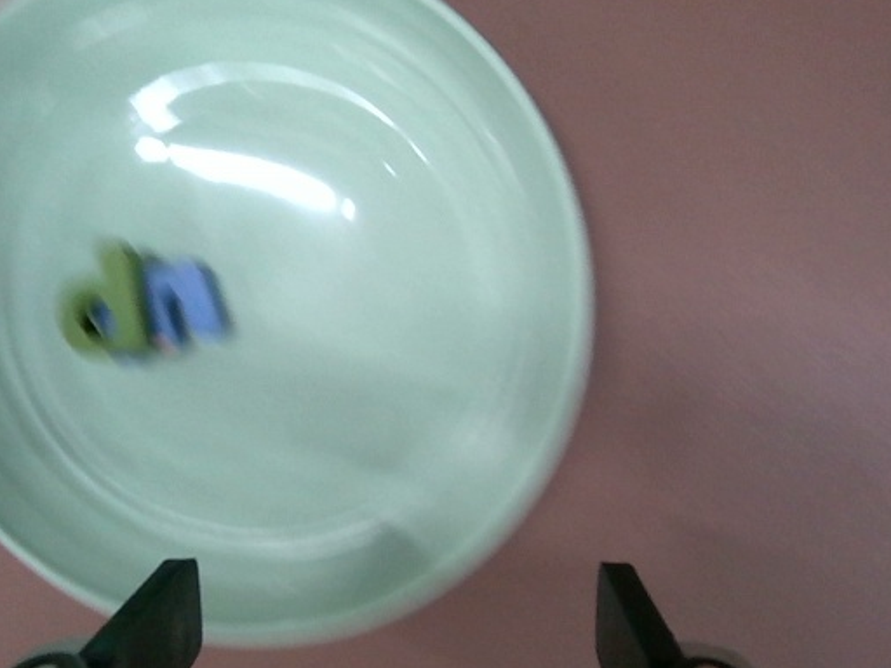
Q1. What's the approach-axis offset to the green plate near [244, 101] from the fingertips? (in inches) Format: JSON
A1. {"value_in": 1.9}

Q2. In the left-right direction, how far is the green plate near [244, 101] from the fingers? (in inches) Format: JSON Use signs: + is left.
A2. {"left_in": 1.9}

